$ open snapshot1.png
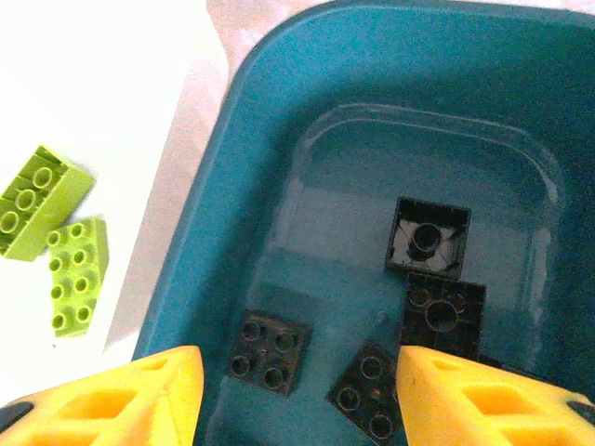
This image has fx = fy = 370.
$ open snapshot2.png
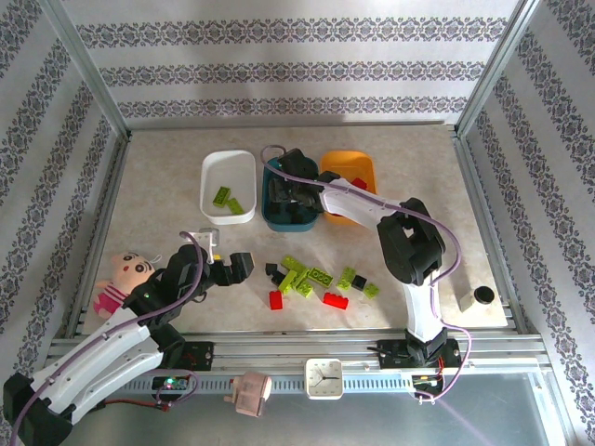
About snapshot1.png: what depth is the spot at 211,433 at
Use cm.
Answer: Its depth is about 17.7cm.
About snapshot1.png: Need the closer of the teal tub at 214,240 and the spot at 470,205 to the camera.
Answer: The teal tub at 214,240, by the look of it.
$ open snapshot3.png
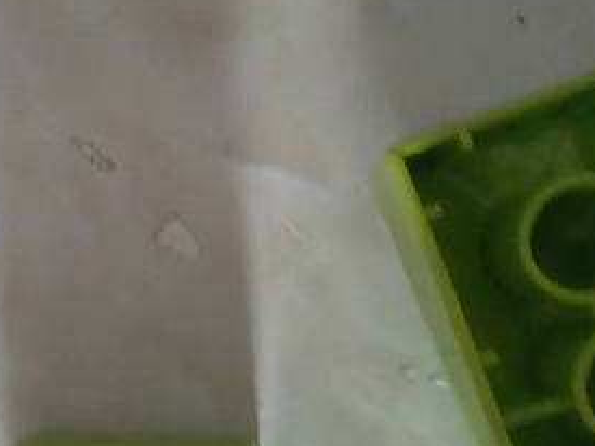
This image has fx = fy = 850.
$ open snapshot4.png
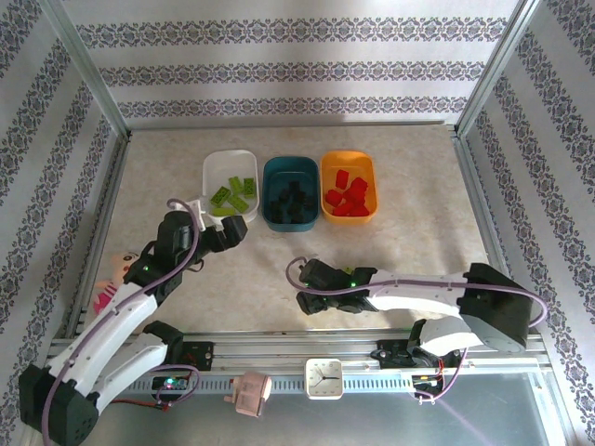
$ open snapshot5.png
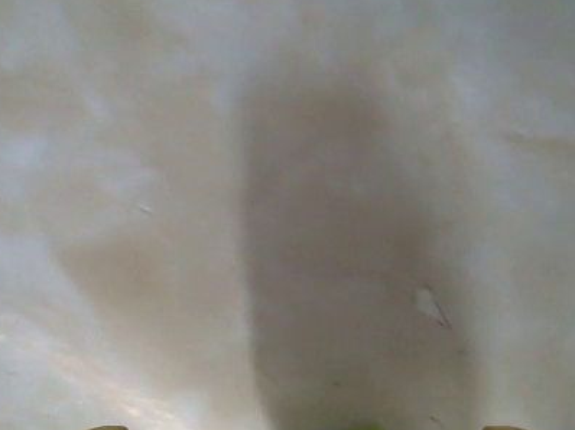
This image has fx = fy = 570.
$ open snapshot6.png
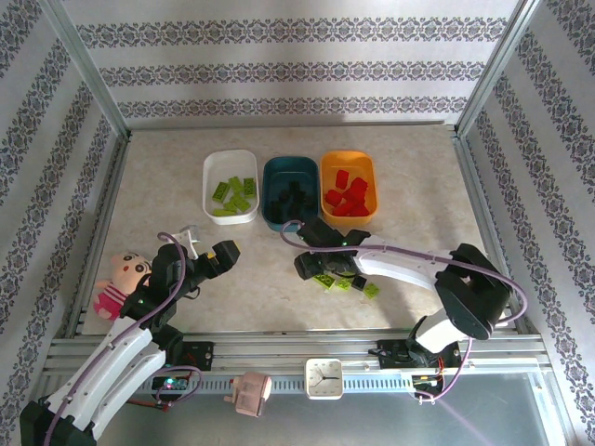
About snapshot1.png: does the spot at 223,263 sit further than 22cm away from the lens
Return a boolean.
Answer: False
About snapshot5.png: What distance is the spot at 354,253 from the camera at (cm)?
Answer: Somewhere near 13.8cm.
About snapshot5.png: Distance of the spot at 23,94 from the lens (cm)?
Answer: I'd say 14.9cm.
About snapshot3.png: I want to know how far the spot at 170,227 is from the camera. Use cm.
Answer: About 11.3cm.
